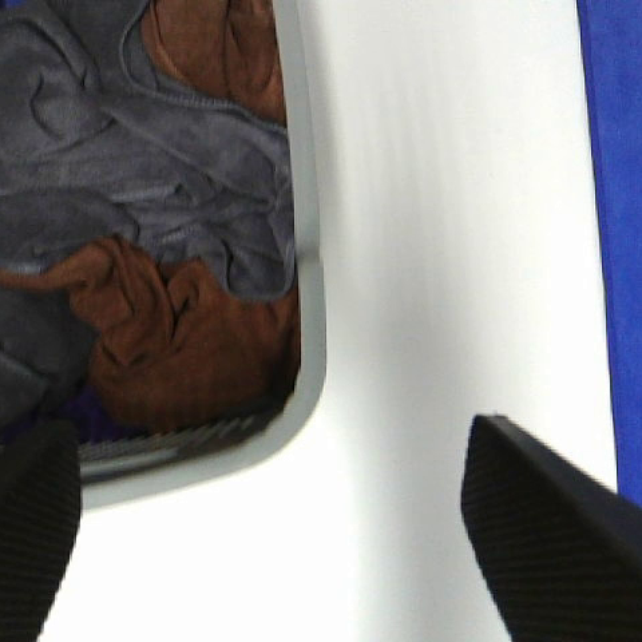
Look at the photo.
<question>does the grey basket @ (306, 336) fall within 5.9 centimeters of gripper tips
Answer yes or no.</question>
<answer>no</answer>
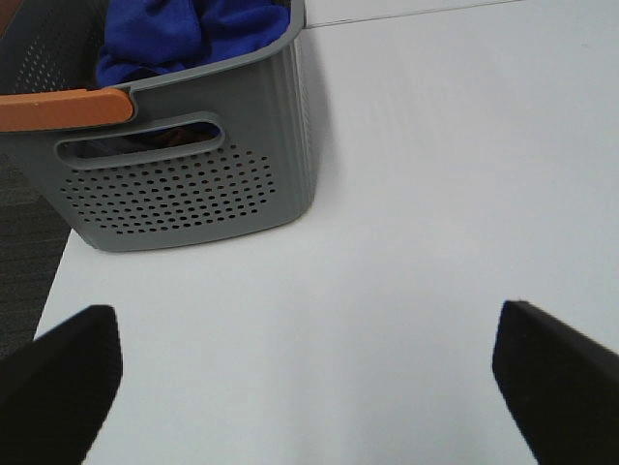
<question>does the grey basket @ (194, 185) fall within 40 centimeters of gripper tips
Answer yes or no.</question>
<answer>yes</answer>
